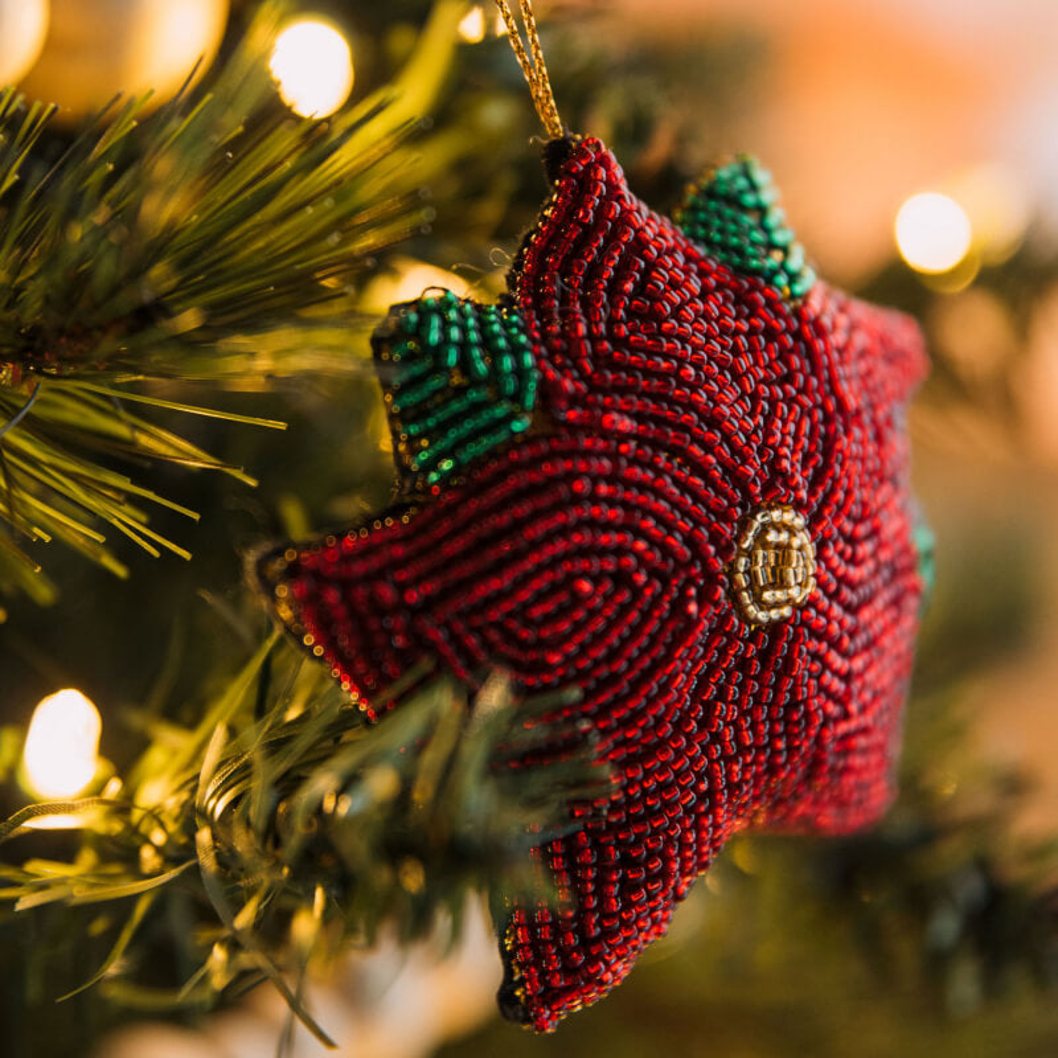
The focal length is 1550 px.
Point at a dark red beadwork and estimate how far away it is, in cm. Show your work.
Pixel: (656, 564)
Opposite edges: (603, 993), (689, 240)
Span in pixels = √((689 - 603)² + (993 - 240)²) = 758 px
Real span ≈ 9.0 cm
Distance from the camera = focal length × real span / span in pixels = 1550 × 9.0 / 758 = 18.4 cm
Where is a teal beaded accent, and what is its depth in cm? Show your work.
Pixel: (454, 385)
Opposite edges: (433, 491), (470, 303)
Span in pixels = √((470 - 433)² + (491 - 303)²) = 192 px
Real span ≈ 2.2 cm
Distance from the camera = focal length × real span / span in pixels = 1550 × 2.2 / 192 = 17.8 cm
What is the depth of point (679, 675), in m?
0.181
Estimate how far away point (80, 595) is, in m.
0.234
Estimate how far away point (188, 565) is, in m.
0.236
